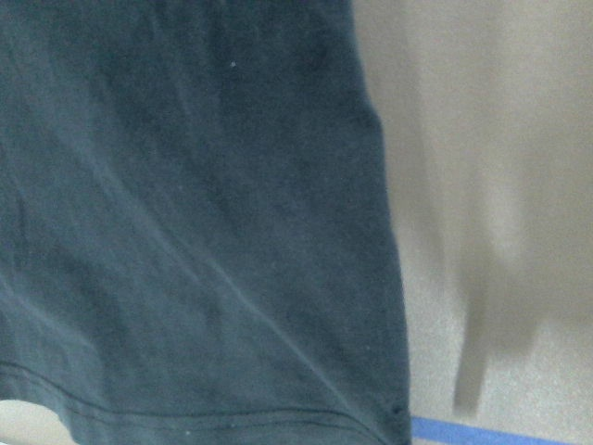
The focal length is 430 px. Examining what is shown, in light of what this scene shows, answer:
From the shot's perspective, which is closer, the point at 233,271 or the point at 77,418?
the point at 233,271

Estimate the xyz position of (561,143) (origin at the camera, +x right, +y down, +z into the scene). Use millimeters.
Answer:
(71, -21, 114)

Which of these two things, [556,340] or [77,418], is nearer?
[556,340]

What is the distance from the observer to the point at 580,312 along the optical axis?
12.7cm

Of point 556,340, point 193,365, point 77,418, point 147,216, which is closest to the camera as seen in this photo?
point 556,340

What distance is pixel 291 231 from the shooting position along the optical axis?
0.140 meters

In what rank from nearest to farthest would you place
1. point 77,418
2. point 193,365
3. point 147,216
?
point 147,216 → point 193,365 → point 77,418

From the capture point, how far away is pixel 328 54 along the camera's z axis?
123 millimetres

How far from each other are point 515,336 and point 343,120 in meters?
0.088

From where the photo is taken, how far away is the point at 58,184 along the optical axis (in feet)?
0.591

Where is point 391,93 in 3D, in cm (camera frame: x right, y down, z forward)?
(2.7, -3.7, 12.4)

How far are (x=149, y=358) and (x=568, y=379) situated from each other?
0.165 m

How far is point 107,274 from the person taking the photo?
7.42 inches

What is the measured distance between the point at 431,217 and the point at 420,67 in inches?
1.75

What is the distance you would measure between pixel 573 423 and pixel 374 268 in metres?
0.084

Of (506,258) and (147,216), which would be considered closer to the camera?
(506,258)

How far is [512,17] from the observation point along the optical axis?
0.108 meters

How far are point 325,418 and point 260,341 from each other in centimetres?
3.8

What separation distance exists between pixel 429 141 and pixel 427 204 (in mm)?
19

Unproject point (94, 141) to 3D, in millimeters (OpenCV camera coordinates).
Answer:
(-75, -29, 158)

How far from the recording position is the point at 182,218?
15.2cm

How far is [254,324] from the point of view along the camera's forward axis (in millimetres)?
163

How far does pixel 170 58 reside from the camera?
0.460 ft
